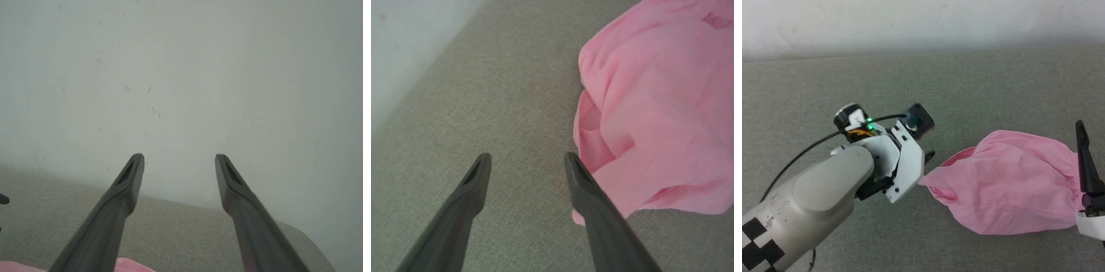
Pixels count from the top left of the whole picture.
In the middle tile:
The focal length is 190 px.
Is pixel (565, 43) in excess of 40 cm from the lens? True or false?

False.

Pixel (590, 216) — depth? Use centimetres. Round it. Leave out the unit.

7

Could you figure out which of pixel (402, 238) and pixel (382, 165) is farther away?

pixel (382, 165)

